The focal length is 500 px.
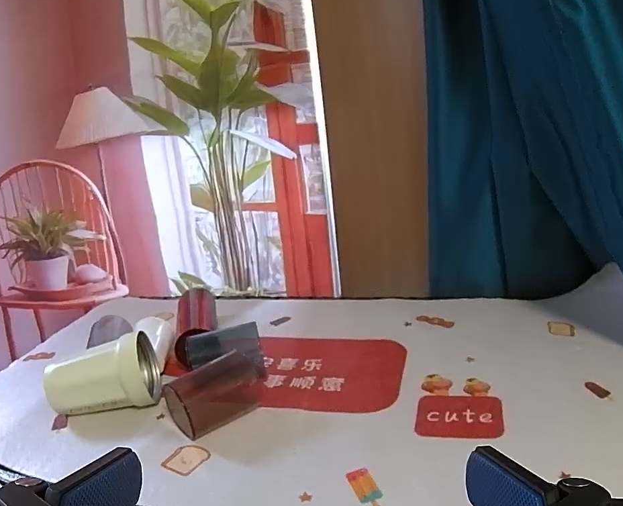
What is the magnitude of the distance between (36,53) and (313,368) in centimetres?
96.2

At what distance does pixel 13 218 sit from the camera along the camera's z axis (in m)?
1.110

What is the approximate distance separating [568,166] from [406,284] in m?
0.403

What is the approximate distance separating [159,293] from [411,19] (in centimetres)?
80.9

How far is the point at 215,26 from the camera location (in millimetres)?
950

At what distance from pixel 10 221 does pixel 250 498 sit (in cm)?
104.8

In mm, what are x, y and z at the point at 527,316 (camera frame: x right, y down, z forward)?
(323, 87, 699)

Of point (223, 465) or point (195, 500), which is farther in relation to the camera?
point (223, 465)

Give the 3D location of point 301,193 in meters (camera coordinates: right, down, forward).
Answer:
(-0.022, -0.124, 1.043)

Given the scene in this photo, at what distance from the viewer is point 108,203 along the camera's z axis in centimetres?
108.6

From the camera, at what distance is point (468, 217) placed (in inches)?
29.24

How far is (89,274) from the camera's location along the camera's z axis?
1.143 metres

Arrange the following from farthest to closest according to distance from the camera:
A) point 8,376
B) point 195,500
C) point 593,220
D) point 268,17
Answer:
point 268,17, point 8,376, point 593,220, point 195,500

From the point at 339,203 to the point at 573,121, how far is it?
0.551 metres

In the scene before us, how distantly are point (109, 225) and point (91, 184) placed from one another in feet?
0.348

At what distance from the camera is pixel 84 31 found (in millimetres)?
962

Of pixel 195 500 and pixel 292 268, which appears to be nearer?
pixel 195 500

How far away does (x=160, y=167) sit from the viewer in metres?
1.050

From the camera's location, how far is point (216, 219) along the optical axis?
1.077 metres

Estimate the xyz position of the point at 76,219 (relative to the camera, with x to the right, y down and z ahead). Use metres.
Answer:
(-0.553, -0.095, 1.102)

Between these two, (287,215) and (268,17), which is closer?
(268,17)

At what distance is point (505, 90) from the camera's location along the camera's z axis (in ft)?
2.032

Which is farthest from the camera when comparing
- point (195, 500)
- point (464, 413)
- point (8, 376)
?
point (8, 376)
